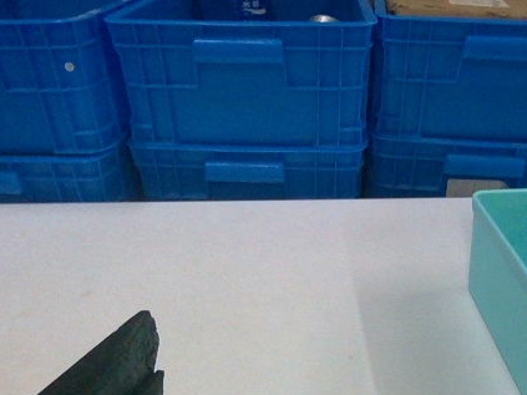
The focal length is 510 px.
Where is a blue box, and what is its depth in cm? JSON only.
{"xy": [213, 79], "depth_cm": 60.7}
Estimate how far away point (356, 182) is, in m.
0.69
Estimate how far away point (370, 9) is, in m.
0.66
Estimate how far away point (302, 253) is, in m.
0.55
